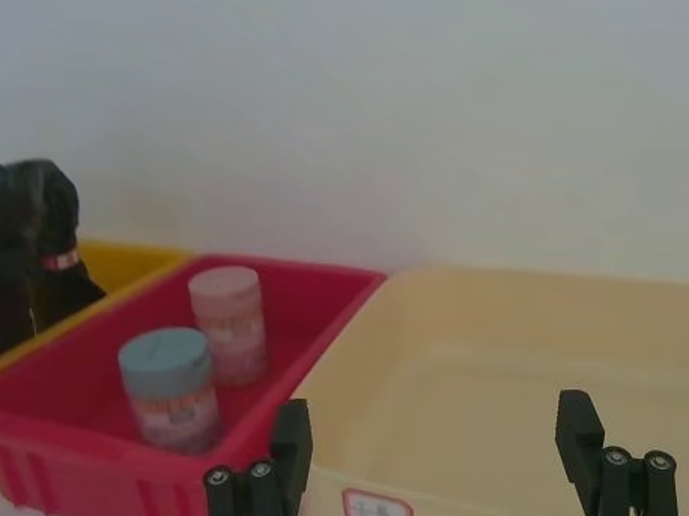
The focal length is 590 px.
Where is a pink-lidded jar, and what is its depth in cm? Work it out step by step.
Position in the image: (224, 292)
Edges: (220, 268), (243, 383)
Apparent size = √((243 - 220)² + (383 - 268)²) = 117 px
Physical size ≈ 8.8 cm
Depth = focal length × physical size / apparent size = 590 × 8.8 / 117 = 44.4 cm
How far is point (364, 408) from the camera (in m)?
0.39
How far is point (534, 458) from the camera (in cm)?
37.8
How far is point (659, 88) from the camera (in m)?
0.38
